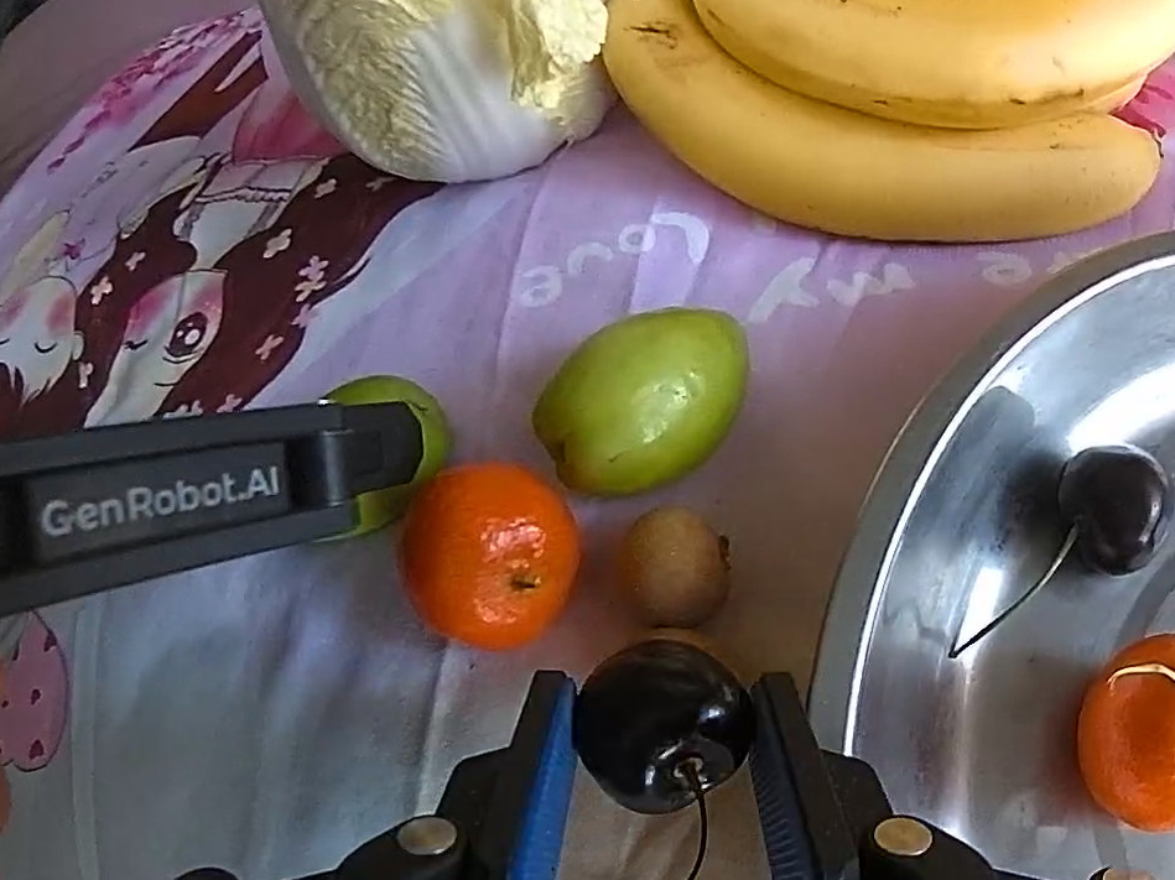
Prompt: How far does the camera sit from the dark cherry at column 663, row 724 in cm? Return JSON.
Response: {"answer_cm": 10.7}

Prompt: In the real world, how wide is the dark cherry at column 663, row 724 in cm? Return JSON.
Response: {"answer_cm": 2.7}

